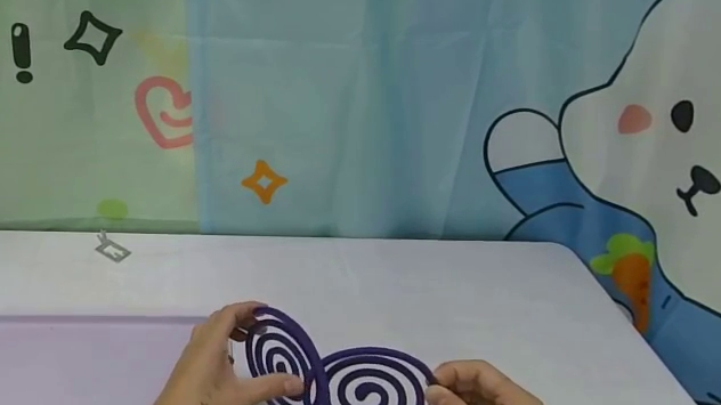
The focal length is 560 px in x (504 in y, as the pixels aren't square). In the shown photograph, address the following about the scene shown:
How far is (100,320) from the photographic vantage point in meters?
0.632

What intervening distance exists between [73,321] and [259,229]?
0.977 feet

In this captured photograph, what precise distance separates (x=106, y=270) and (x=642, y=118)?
26.75 inches

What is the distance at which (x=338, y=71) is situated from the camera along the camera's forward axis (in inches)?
26.59

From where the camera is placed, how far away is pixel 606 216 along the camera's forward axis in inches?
32.95

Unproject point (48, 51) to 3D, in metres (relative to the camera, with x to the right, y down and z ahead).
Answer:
(-0.362, -0.195, 0.586)

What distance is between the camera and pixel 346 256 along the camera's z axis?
79.5cm

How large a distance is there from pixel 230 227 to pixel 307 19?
0.360 m

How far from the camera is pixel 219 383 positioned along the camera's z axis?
1.542 ft

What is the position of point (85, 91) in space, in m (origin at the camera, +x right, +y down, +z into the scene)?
(-0.342, -0.153, 0.645)

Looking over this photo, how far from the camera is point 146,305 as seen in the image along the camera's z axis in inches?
26.31

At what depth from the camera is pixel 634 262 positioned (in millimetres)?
855

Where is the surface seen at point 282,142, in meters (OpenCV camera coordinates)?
(-0.100, -0.086, 0.734)

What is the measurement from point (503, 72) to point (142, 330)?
0.559 m

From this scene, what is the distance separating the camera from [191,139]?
2.348 feet

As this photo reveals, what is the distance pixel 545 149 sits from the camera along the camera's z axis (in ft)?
2.637

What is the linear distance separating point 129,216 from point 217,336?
1.211 feet
